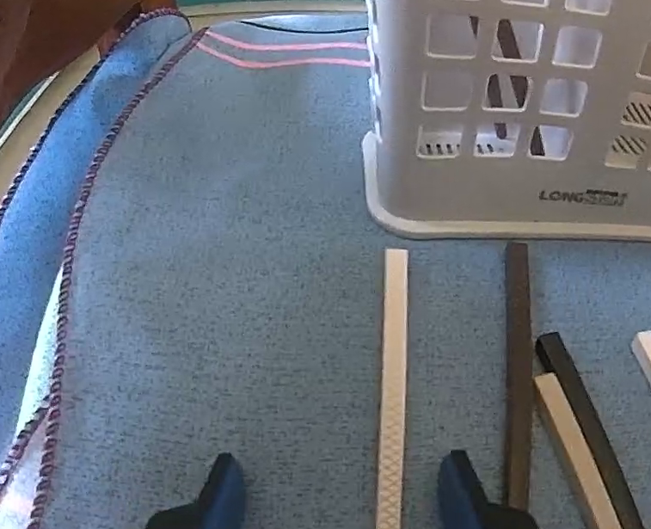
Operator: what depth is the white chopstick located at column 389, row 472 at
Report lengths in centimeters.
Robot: 11.7
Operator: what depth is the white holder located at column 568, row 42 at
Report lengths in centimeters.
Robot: 12.2
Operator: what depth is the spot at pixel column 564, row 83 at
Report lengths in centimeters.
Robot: 13.1
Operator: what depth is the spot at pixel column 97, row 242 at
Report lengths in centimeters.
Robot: 15.1
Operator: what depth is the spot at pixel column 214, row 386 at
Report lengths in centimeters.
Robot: 13.2
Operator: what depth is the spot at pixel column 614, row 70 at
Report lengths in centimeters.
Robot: 12.5
